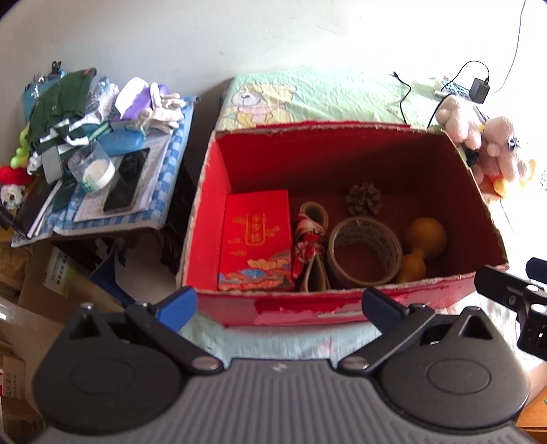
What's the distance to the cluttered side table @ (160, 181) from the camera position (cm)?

Somewhere near 44.6 centimetres.

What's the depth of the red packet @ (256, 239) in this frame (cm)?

Approximately 29.8 centimetres.

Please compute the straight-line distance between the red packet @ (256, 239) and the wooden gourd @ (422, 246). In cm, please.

That's roughly 20.3 centimetres.

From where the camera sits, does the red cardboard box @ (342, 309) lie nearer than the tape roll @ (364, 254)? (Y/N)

Y.

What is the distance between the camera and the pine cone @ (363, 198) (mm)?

Around 328 millimetres.

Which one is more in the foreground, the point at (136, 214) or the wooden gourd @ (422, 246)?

It's the wooden gourd @ (422, 246).

